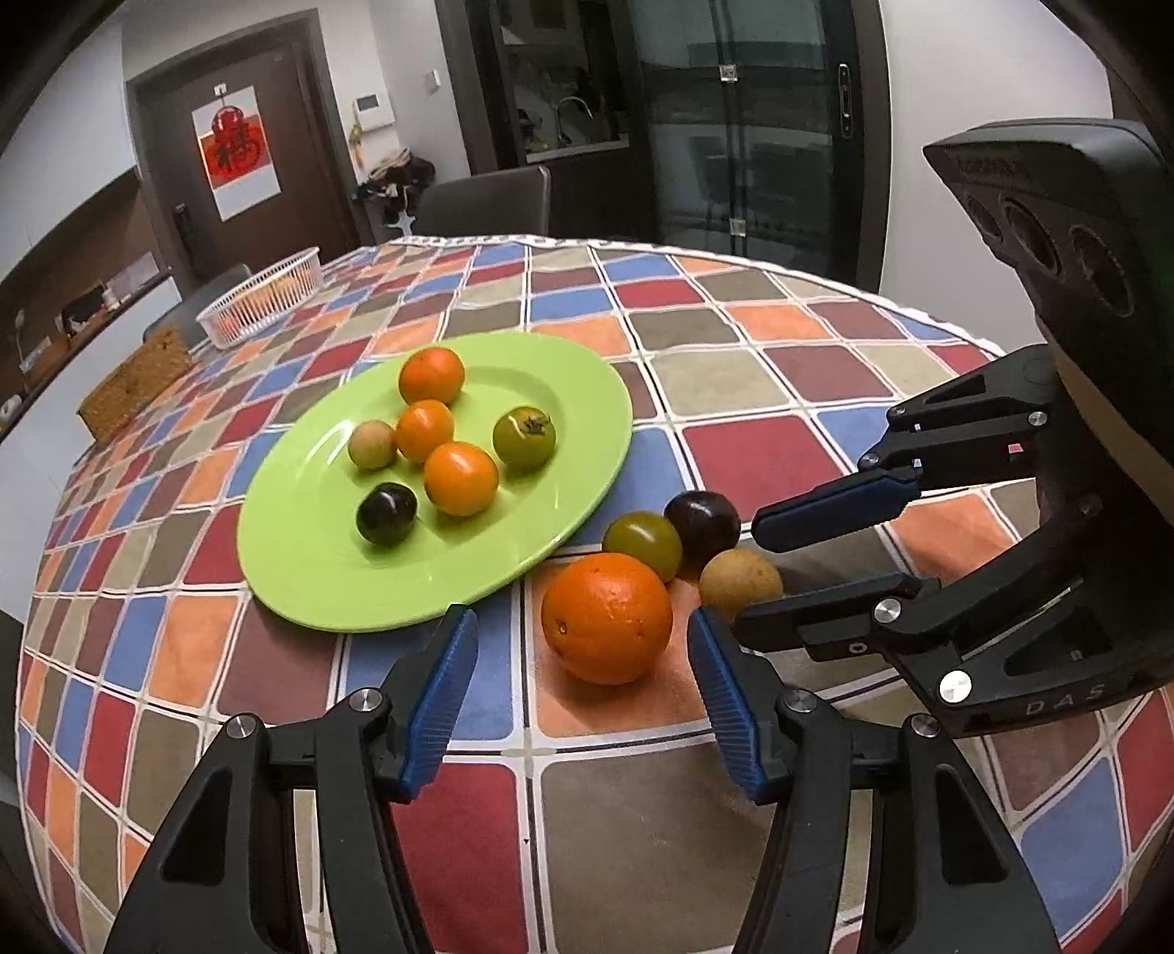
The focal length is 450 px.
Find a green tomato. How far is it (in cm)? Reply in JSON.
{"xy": [644, 543], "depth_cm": 14.8}
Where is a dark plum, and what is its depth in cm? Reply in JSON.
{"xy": [704, 519], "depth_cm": 15.3}
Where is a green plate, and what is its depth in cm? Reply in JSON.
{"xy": [308, 557], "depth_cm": 17.8}
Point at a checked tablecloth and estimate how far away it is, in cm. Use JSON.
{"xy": [734, 352], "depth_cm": 27.0}
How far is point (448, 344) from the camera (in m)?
0.29
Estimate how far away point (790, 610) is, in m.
0.11
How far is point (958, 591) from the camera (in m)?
0.07
